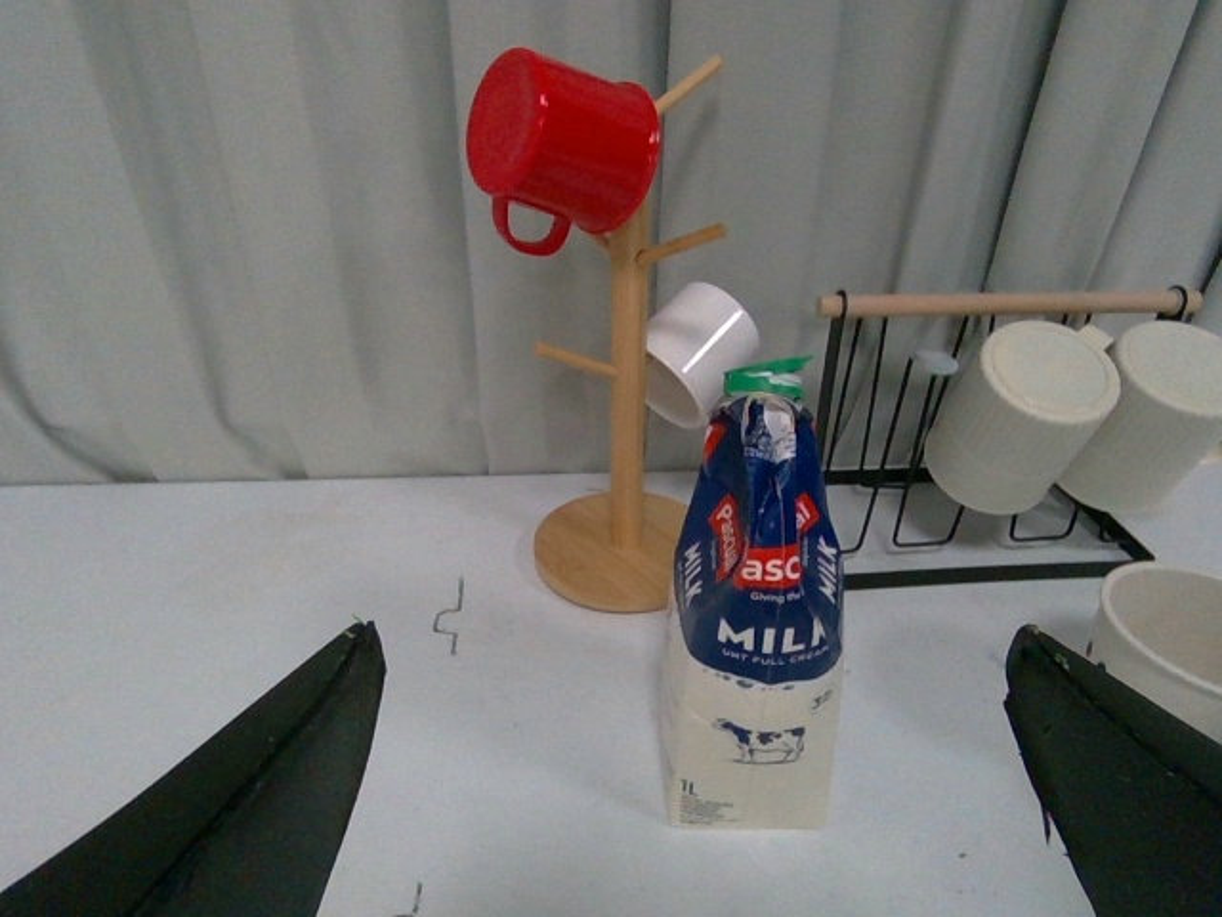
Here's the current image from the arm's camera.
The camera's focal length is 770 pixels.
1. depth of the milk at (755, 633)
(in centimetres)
approx. 27.1 centimetres
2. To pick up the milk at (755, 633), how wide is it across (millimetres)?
approx. 68 millimetres
